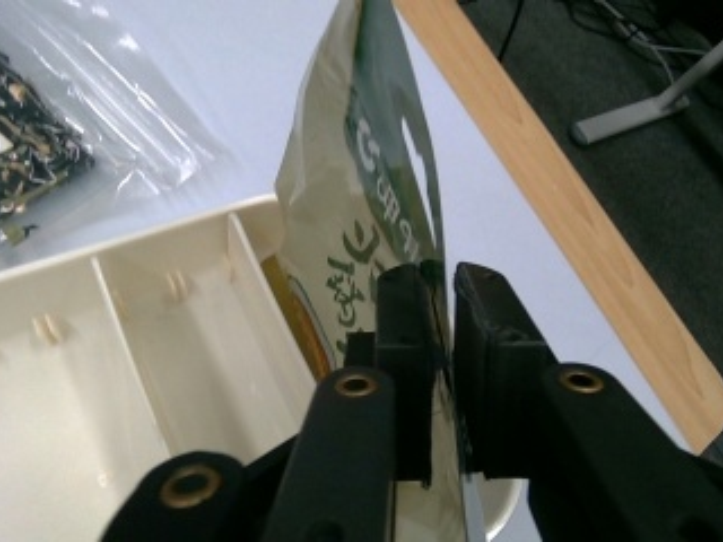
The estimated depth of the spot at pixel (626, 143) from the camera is 1397 mm.
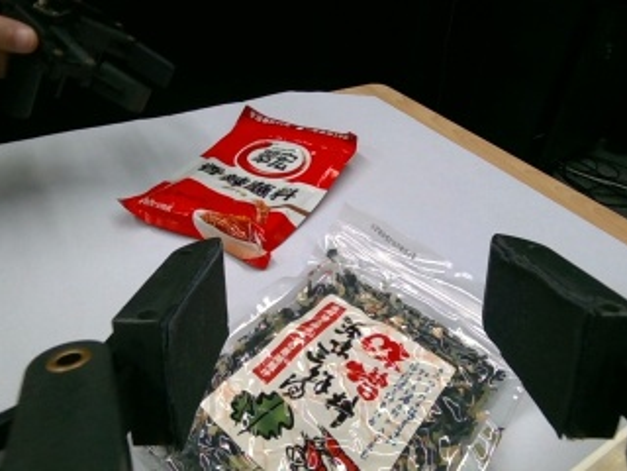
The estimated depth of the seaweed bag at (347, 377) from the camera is 253 mm.
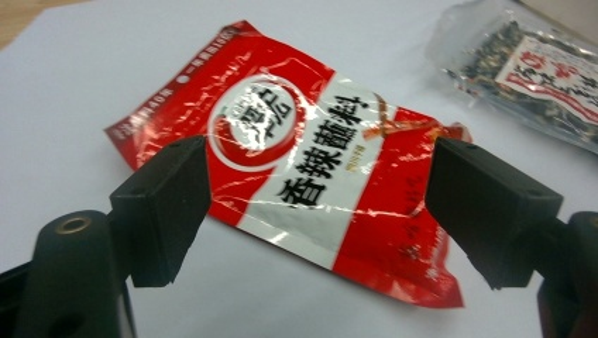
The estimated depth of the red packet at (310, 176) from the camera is 196 mm.
